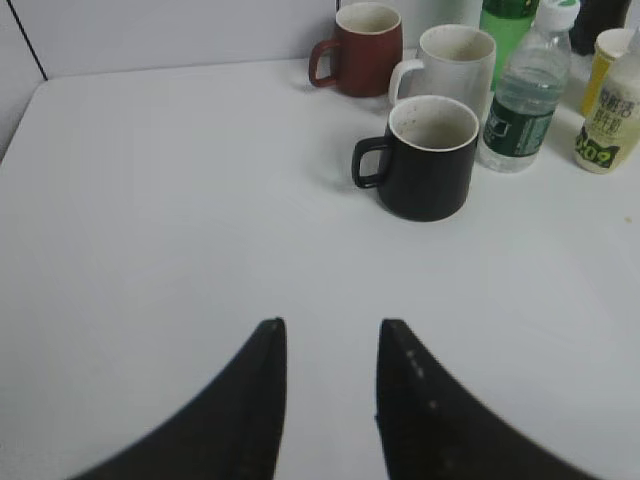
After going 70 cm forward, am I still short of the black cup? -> no
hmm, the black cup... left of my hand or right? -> right
